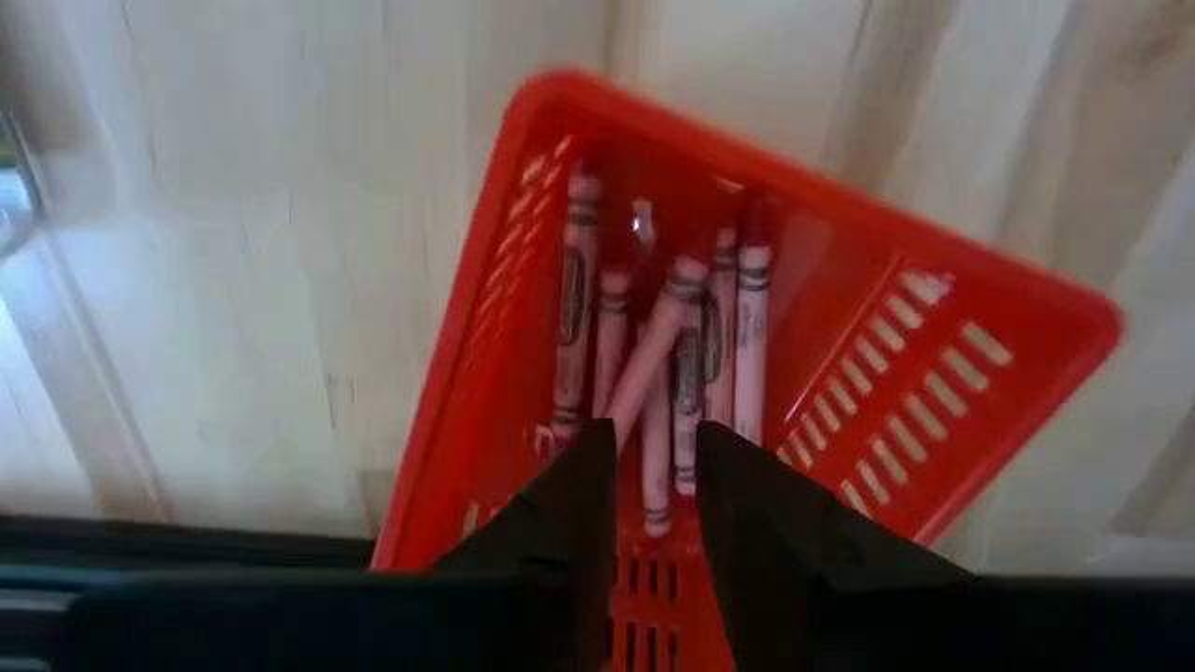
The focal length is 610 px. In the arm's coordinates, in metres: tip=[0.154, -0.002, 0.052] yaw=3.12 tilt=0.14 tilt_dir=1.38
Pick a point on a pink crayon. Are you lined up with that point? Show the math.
Pink crayon: pixel (579, 271)
Going straight down, the gripper lands at: (647, 323)
Gap right in the image ≈ -0.017 m
Gap up in the image ≈ 0.014 m
Image right, in the arm's axes = (cos(yaw), sin(yaw)) = (cos(3.12), sin(3.12)) = (-1.000, 0.022)
Image up, in the arm's axes = (-sin(yaw), cos(yaw)) = (-0.022, -1.000)
Move = gap right × image right + gap up × image up = -0.017 × (-1.000, 0.022) + 0.014 × (-0.022, -1.000) = (0.017, -0.014) m
Goal = tip + move = (0.154, -0.002) + (0.017, -0.014) = (0.171, -0.016) m
Length of the move = √(0.017² + (-0.014)²) = 0.022 m
Lined up (within 0.02 m)? 0.022 ≥ 0.02, so no
